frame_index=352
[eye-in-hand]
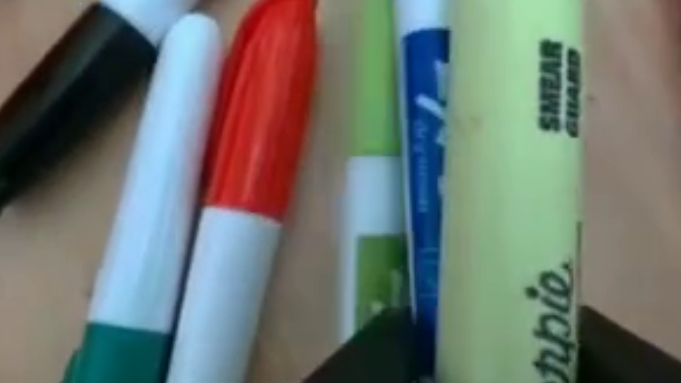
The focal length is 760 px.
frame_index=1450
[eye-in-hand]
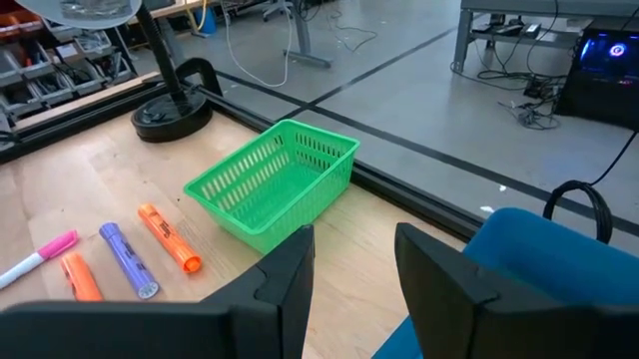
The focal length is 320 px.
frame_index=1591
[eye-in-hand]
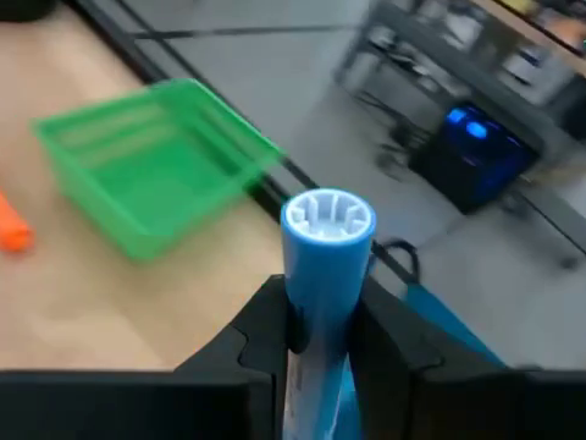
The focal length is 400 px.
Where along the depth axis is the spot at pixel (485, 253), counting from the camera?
2047 millimetres
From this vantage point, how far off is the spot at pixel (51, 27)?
400 millimetres
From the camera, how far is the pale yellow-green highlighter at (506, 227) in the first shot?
83 millimetres
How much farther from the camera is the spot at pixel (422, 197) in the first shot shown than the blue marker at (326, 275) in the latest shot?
25 millimetres
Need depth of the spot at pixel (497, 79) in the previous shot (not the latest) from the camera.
2308 millimetres
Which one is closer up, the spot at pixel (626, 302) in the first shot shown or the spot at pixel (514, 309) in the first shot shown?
the spot at pixel (514, 309) in the first shot shown
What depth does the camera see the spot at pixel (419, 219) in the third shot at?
1996 millimetres
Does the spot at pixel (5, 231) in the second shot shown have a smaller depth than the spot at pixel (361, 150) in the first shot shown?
no
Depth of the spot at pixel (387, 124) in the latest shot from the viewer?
2531 millimetres
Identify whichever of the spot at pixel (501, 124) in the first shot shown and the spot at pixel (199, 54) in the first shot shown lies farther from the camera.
the spot at pixel (199, 54) in the first shot shown
